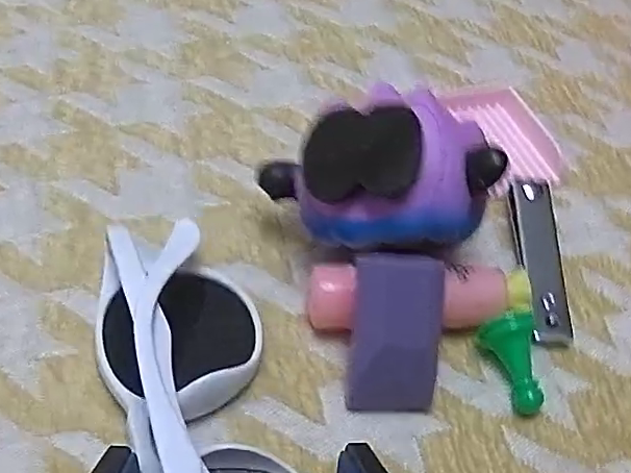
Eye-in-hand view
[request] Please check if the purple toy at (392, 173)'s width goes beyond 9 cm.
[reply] no
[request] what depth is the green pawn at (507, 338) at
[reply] approx. 19 cm
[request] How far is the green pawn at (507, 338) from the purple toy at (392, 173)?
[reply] approx. 5 cm
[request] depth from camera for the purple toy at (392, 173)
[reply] approx. 18 cm
